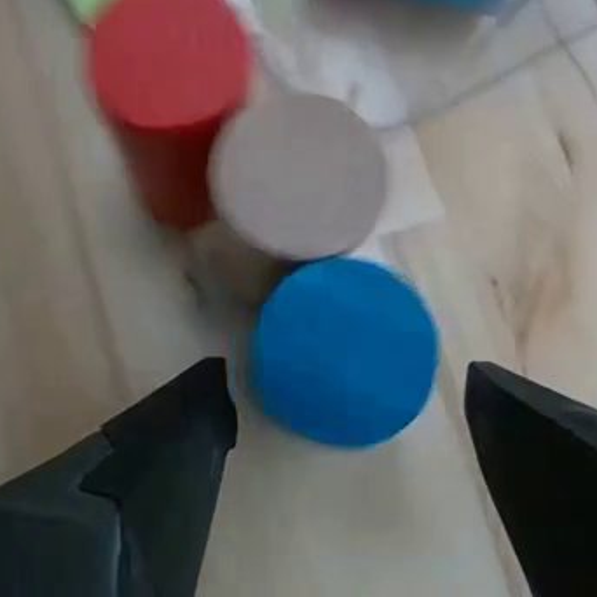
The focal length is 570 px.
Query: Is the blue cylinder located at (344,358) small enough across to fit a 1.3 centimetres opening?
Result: No
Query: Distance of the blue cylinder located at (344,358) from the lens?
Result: Around 9.1 centimetres
